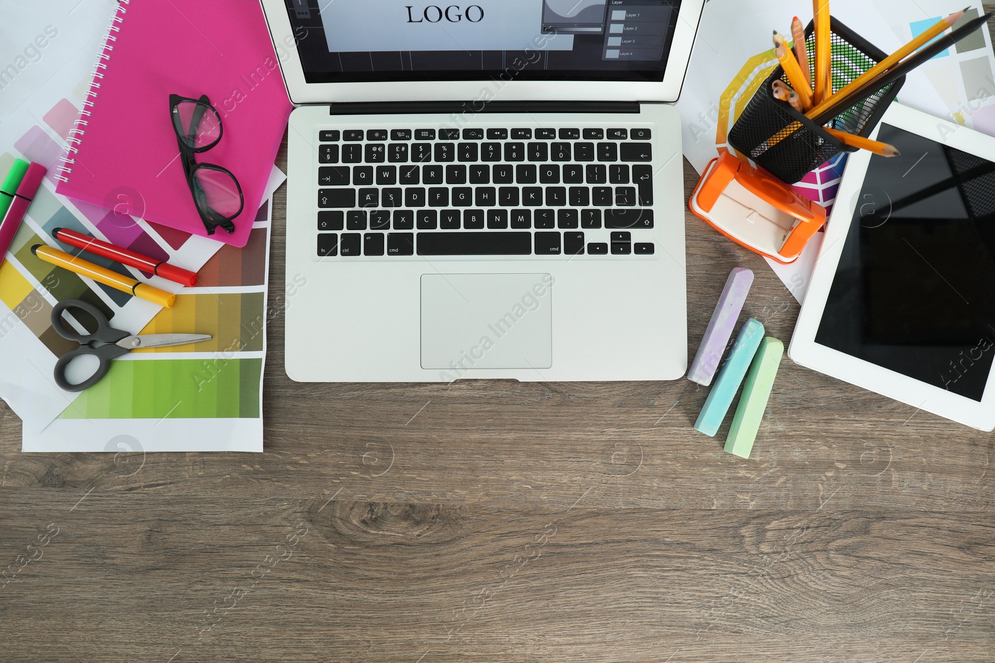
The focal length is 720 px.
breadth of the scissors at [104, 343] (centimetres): 5.5
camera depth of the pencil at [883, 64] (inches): 18.8
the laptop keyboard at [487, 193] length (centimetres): 25.9
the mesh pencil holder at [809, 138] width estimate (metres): 0.076
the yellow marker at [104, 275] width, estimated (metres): 0.012
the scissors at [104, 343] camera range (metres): 0.583
